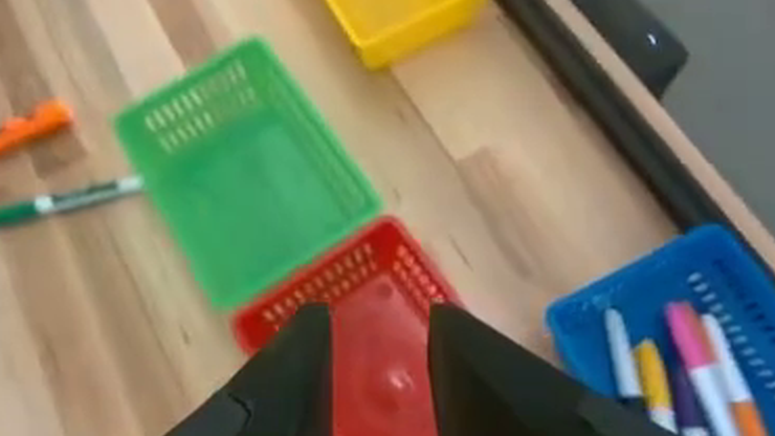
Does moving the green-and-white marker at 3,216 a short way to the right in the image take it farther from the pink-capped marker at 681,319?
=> no
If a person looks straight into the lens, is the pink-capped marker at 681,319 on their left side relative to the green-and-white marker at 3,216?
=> yes
